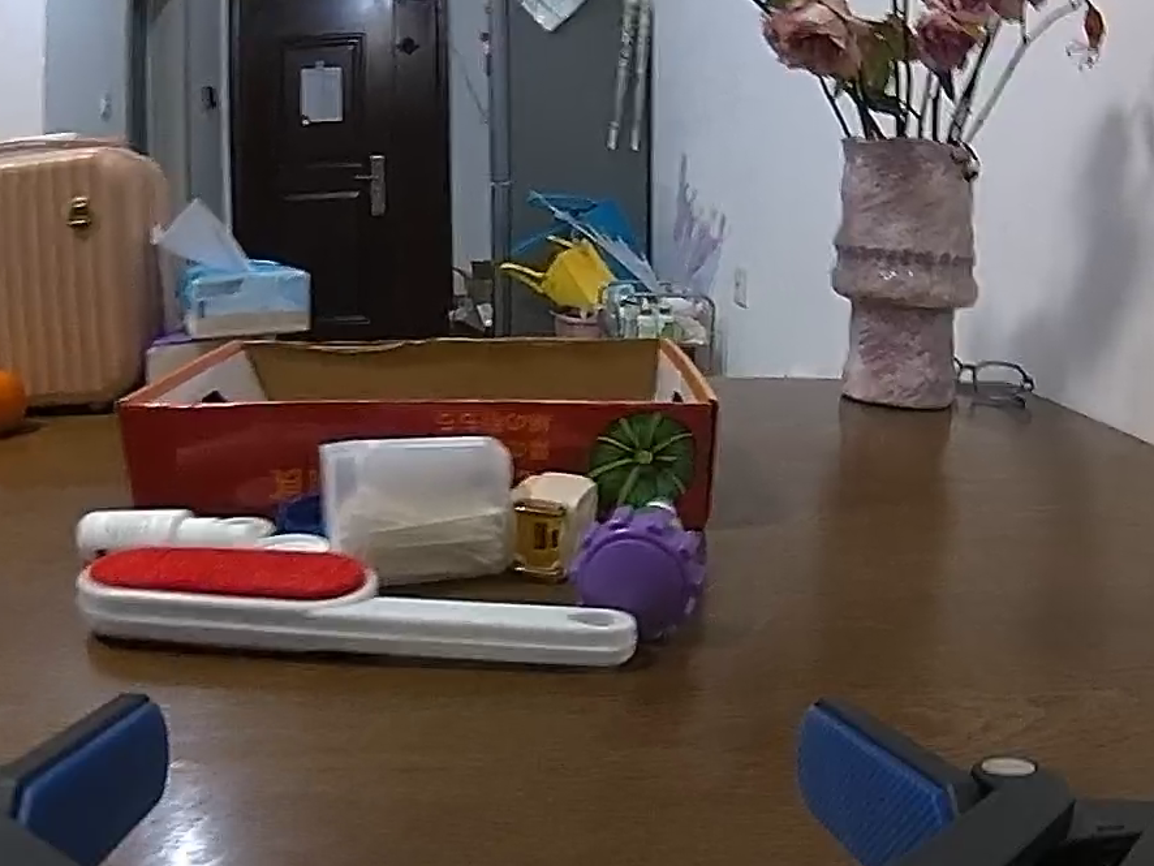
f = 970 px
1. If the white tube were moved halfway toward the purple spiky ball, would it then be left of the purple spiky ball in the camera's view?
yes
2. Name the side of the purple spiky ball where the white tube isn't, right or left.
right
